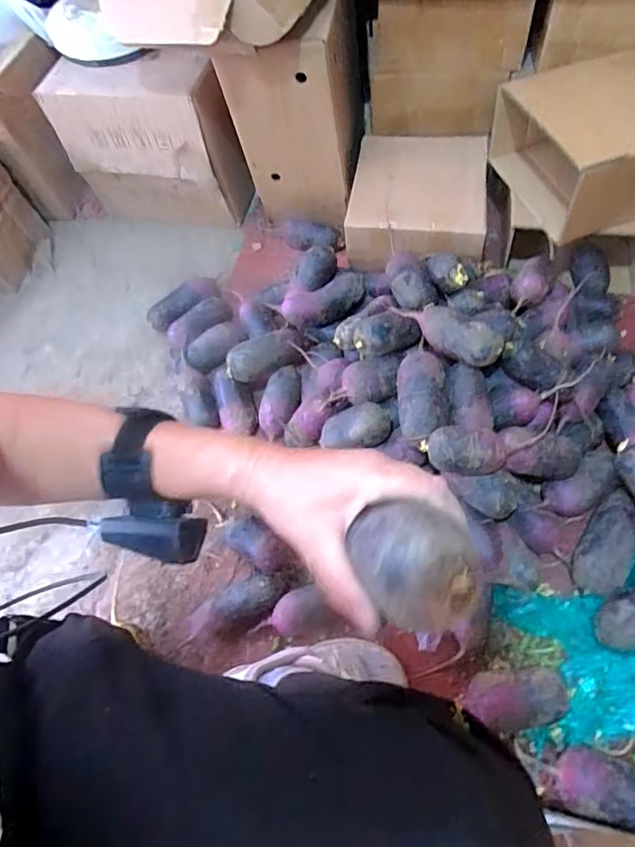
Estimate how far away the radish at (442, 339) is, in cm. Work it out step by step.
Edges: (390, 309), (501, 355)
Physical span ≈ 17.2 cm
Span in the image = √((501 − 390)² + (355 − 309)²) = 120 px
Focal length ≈ 510 px
Depth = focal length × physical span ÷ span in the image = 510 × 17.2 ÷ 120 = 73.1 cm
